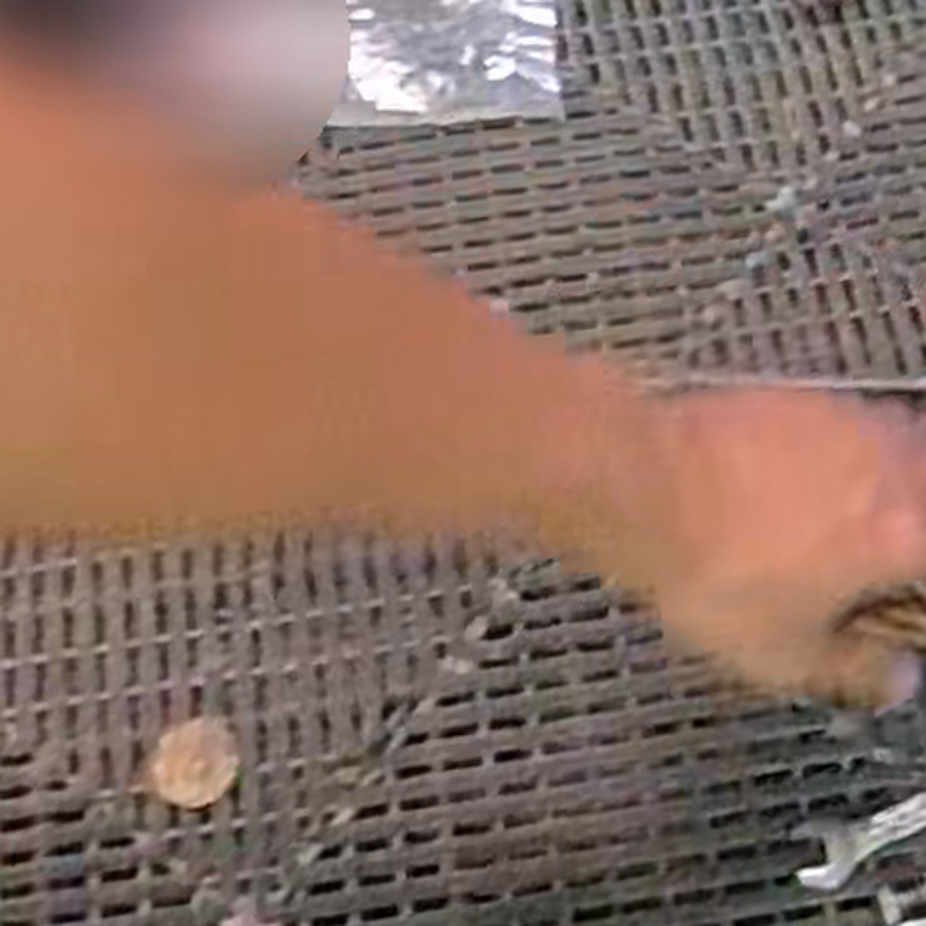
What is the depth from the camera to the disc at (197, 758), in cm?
59.3
